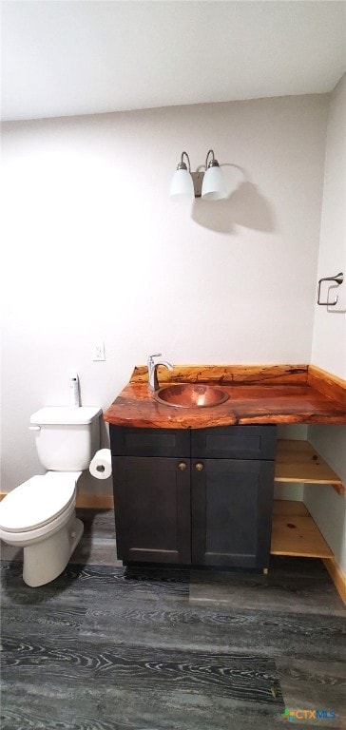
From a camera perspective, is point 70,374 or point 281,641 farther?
point 70,374

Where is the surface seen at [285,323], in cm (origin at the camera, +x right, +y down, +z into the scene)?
(64, -24, 159)

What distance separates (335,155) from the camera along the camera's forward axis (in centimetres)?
133

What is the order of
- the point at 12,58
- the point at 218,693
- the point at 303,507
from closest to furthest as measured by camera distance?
the point at 218,693, the point at 12,58, the point at 303,507

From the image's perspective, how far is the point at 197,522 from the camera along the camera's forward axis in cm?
130

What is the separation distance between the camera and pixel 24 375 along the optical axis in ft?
5.90

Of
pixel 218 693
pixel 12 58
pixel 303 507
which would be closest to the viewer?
pixel 218 693

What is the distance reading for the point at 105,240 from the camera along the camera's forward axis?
1599 millimetres

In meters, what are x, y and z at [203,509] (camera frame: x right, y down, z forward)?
(0.14, 0.67, 1.29)

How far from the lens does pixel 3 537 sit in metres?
1.24

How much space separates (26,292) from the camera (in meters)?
1.71

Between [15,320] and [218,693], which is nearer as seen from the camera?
[218,693]

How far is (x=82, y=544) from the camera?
1.62 m

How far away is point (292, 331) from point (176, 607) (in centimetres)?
148

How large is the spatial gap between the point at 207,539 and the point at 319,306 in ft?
4.32

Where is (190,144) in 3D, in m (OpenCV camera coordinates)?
(0.09, -1.17, 1.48)

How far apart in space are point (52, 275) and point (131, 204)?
615mm

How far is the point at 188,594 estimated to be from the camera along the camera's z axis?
4.30 ft

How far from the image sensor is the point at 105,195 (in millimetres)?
1560

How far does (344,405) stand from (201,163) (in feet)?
4.65

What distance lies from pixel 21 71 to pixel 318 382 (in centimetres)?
202

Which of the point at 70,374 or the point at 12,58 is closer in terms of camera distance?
the point at 12,58

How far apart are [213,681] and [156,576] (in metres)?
0.48
